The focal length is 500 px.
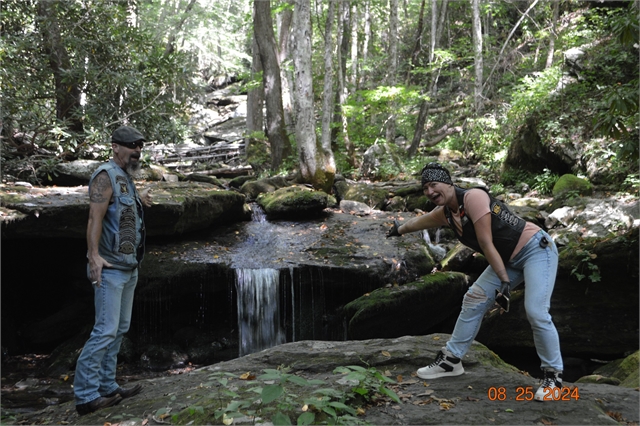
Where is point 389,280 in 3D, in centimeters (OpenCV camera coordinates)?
(124, 120, 898)

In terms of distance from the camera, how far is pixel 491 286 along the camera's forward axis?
399cm

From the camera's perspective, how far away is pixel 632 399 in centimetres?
402

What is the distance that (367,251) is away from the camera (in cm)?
956

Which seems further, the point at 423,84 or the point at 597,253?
the point at 423,84

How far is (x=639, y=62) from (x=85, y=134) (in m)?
13.1

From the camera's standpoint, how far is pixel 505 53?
22375 mm

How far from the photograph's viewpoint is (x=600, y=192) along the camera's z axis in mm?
11742

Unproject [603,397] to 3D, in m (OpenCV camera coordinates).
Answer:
(2.25, 1.47, 4.00)

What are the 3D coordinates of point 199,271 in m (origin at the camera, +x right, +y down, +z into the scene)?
(-2.13, 1.03, 8.89)

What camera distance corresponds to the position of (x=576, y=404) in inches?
144

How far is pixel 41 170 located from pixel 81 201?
2.85 meters

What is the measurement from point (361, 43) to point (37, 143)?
2162 cm

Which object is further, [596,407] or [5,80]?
[5,80]

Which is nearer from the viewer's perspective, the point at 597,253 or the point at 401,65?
the point at 597,253

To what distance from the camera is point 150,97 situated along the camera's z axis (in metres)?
11.9

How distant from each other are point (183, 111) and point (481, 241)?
10.6 metres

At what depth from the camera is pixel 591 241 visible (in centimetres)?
829

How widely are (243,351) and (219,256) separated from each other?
1801 mm

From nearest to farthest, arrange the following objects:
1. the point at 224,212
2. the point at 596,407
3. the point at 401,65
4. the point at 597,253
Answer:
the point at 596,407, the point at 597,253, the point at 224,212, the point at 401,65

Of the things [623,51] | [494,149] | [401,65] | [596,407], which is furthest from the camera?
[401,65]

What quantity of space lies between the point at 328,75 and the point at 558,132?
6.99 metres

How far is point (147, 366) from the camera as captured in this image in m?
8.45
